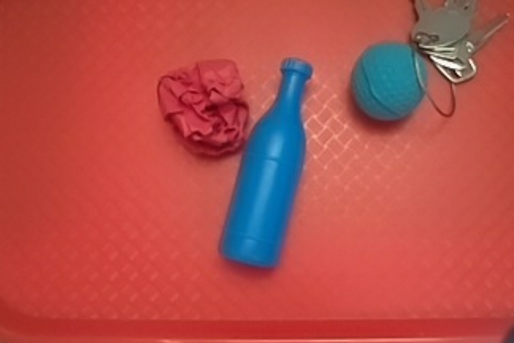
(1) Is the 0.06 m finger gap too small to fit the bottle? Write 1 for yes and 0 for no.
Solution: 0
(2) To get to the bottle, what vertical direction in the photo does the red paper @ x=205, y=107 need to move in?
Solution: down
